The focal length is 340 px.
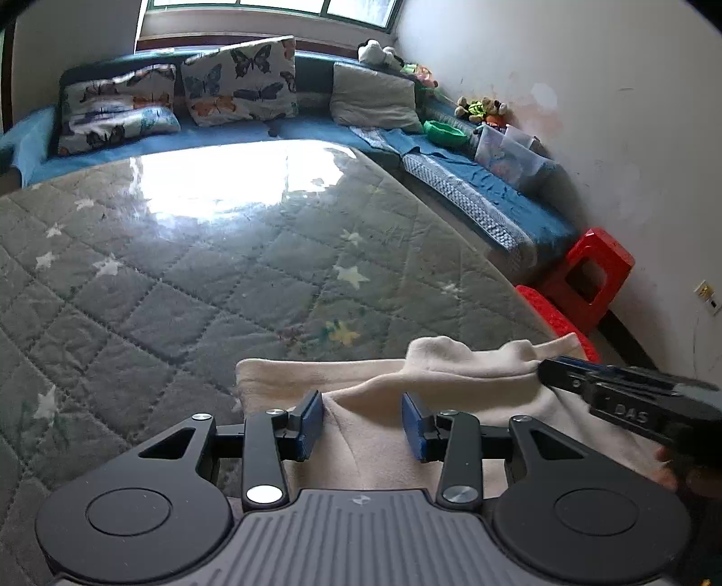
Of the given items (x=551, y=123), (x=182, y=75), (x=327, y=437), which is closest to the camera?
(x=327, y=437)

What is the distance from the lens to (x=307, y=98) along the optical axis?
1.63 meters

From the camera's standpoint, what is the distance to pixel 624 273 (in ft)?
3.64

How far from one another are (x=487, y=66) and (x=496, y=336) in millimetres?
2291

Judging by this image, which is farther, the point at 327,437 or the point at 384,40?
the point at 384,40

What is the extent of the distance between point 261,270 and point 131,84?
5.376 ft

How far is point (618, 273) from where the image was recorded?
113.2cm

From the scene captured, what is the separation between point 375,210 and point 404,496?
0.32 metres

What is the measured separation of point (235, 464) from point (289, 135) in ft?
5.09

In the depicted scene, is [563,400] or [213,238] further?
[213,238]

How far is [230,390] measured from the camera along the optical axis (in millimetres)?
173

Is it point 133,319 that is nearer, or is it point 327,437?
point 327,437

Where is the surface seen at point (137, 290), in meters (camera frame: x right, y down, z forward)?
(-0.158, -0.019, 0.196)

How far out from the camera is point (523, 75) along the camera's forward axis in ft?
4.78

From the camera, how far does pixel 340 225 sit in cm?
31.0

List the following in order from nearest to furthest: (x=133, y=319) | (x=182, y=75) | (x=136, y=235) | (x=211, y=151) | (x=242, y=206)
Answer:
(x=133, y=319)
(x=136, y=235)
(x=242, y=206)
(x=211, y=151)
(x=182, y=75)

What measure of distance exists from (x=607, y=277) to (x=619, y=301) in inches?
15.74

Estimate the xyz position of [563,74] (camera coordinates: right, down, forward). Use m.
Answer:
(1.144, -1.384, 1.250)

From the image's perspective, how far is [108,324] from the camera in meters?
0.17

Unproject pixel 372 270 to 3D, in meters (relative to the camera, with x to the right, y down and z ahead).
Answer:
(0.008, -0.039, 0.276)

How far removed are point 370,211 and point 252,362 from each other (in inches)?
9.03

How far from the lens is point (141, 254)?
0.22m

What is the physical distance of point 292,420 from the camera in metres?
0.10
